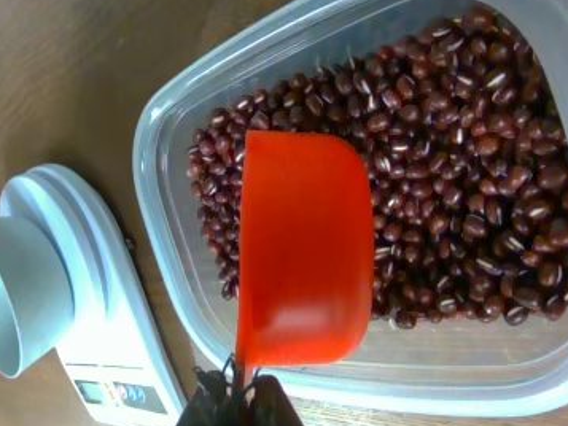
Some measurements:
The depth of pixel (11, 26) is 38.9 cm.
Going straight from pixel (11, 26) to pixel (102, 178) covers 15.1 cm.
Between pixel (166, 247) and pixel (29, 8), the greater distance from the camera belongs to pixel (29, 8).
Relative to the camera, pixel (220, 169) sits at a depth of 20.0 cm.
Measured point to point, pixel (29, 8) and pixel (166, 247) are 27.0 cm apart.
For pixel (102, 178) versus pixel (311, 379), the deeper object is pixel (102, 178).
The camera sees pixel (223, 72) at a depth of 16.7 cm.
